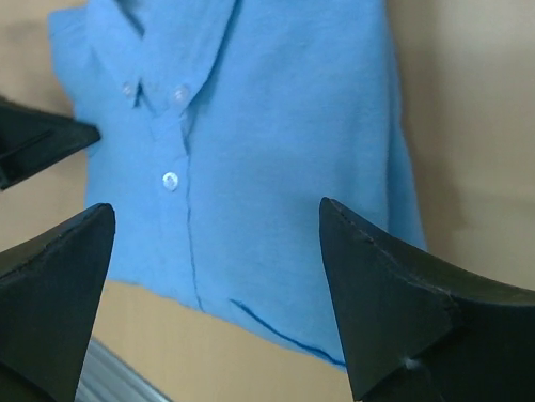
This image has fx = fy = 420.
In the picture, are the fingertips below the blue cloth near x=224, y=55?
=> yes
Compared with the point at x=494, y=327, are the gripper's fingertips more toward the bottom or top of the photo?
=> top
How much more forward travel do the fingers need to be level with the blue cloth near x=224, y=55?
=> approximately 10.5 cm
